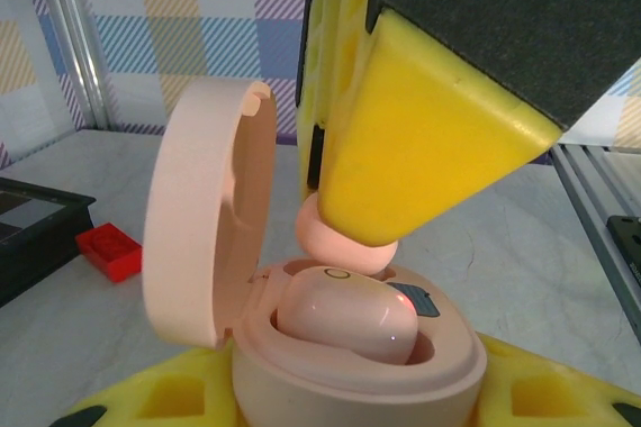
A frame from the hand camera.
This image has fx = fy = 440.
Q: Please work out how wide the small red block is. Measure in centimeters.
A: 3.7 cm
Q: Out of the small red block and the pink charging case, which is closer in?
A: the pink charging case
Q: What distance separates the pink charging case at [360, 378] from the small red block at [108, 251] in centimeters?
A: 39.0 cm
